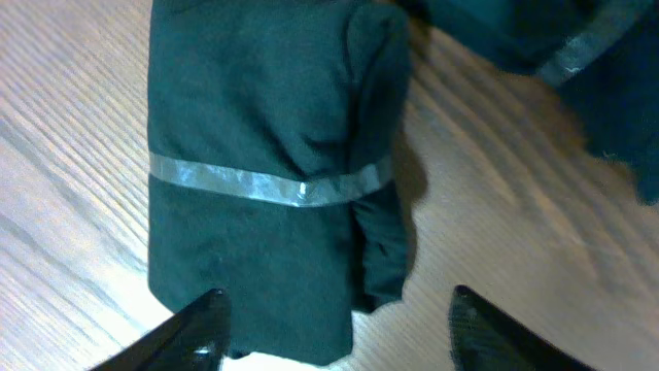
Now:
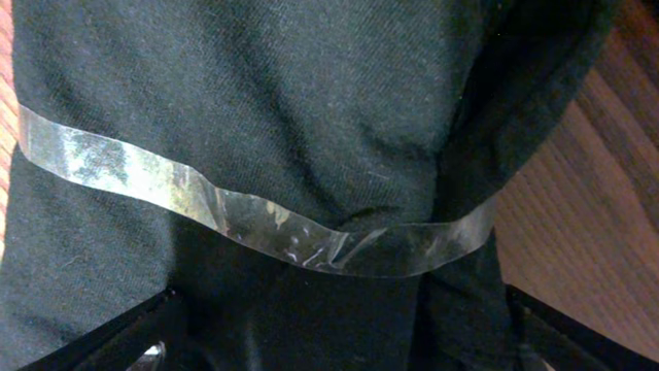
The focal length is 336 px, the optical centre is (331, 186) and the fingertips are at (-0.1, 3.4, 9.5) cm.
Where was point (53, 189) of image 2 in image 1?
[173, 191]
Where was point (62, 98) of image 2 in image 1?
[177, 148]
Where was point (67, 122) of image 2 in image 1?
[179, 158]
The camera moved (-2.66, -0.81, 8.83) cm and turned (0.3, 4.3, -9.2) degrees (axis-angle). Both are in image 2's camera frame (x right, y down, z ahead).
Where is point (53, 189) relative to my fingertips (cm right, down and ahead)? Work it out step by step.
Match in image 1: (173, 191)
Lens distortion: small
Without the rotation = (173, 191) rotated by (-0.3, -4.3, 9.2) degrees = (142, 165)
Shift in x = 142 - 53 = 89 px
Pixels from centre = 142 - 331 = -189 px
Depth = (focal length * move right - pixels from centre * move ahead) / shift = (336 * (-2.66) - (-189) * 8.83) / 89 = (-893.76 - (-1668.87)) / 89 = 775.11 / 89 = 8.7 cm
Right of the camera ≈ -7.4 cm
Down from the camera ≈ 0.1 cm
Offset = (right, down, depth) - fingertips = (-7.4, 0.1, 8.7) - (-0.1, 3.4, 9.5) = (-7.3, -3.3, -0.8) cm
Between the fingers? no
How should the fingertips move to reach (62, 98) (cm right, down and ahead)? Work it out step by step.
Match in image 1: (177, 148)
Lens distortion: small
Without the rotation = (177, 148) rotated by (-0.3, -4.3, 9.2) degrees = (154, 121)
Shift in x = 154 - 62 = 92 px
Pixels from centre = 154 - 331 = -177 px
Depth = (focal length * move right - pixels from centre * move ahead) / shift = (336 * (-2.66) - (-177) * 8.83) / 92 = (-893.76 - (-1562.91)) / 92 = 669.15 / 92 = 7.3 cm
Right of the camera = (x - centre x) * depth / focal length = (62 - 331) * 7.3 / 336 = -5.8 cm
Down from the camera = (y - centre y) * depth / focal length = (98 - 186) * 7.3 / 336 = -1.9 cm
Offset = (right, down, depth) - fingertips = (-5.8, -1.9, 7.3) - (-0.1, 3.4, 9.5) = (-5.7, -5.3, -2.2) cm
Between the fingers? no
